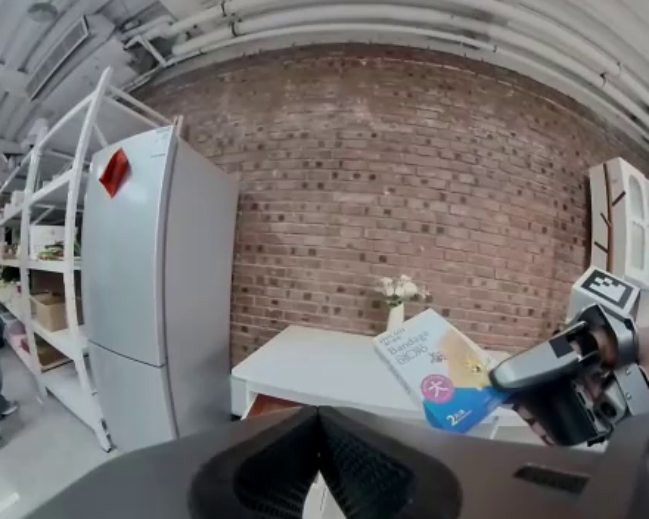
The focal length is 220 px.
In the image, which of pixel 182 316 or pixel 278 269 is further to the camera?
pixel 278 269

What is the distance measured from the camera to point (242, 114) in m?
1.31

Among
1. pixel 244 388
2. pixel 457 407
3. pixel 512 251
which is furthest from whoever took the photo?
pixel 244 388

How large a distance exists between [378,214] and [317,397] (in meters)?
0.92

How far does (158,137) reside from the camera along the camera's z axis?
25.53 inches

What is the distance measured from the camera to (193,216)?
83.6 cm

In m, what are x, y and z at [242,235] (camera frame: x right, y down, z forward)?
(-0.470, -0.149, 1.256)

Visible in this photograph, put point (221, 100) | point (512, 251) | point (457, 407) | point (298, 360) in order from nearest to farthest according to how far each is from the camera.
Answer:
1. point (457, 407)
2. point (298, 360)
3. point (512, 251)
4. point (221, 100)

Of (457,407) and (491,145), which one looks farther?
(491,145)

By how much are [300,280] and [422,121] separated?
1.14m

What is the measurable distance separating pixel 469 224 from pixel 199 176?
131.0cm

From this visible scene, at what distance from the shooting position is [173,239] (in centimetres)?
72.8

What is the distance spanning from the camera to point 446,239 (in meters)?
1.10

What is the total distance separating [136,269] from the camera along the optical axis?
0.64 meters

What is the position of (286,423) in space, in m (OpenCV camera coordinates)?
(-0.016, 0.069, 0.078)

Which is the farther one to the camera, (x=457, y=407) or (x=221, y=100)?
(x=221, y=100)

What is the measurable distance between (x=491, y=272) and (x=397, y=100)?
109.9 cm

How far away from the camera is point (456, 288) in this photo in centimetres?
108.1

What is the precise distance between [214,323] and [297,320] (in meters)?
0.44

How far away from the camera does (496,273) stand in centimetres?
105.4

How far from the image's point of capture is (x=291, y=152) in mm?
1241

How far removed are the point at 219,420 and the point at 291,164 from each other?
1.54m

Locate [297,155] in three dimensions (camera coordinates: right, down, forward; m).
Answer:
(-0.150, -0.592, 1.236)
